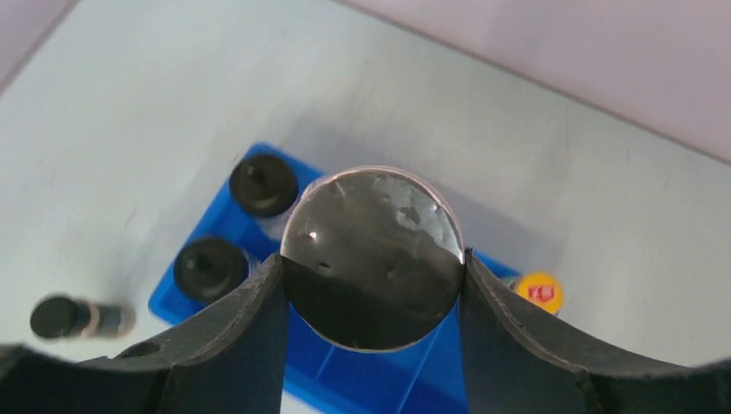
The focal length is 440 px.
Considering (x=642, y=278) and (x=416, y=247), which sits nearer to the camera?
(x=416, y=247)

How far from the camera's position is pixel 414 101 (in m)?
0.57

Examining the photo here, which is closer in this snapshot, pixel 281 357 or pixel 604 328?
pixel 281 357

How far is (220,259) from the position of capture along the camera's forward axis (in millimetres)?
394

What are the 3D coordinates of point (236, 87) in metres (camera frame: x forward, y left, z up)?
(0.579, 0.168, 0.155)

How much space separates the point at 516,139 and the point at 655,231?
0.652 feet

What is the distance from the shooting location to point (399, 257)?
5.13 inches

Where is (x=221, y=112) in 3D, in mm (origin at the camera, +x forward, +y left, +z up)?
(569, 183, 120)

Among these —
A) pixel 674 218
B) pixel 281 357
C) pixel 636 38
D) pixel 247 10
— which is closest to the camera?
pixel 281 357

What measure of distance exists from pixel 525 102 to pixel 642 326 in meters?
0.30

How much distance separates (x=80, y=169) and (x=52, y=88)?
0.13m

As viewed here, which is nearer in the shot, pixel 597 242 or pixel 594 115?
pixel 597 242

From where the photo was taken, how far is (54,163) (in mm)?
552

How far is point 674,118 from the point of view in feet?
1.71

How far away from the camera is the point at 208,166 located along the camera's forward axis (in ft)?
1.79

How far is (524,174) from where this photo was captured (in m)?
0.54

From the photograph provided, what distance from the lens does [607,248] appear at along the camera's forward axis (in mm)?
507

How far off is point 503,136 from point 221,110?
0.36m

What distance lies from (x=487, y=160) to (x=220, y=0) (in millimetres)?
428

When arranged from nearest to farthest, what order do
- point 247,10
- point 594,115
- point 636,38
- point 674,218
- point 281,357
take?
point 281,357
point 636,38
point 674,218
point 594,115
point 247,10

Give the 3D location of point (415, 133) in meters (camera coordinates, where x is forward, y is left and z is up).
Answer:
(0.555, -0.063, 0.093)

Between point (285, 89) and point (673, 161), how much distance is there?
1.646 ft

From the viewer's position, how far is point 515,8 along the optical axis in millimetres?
492
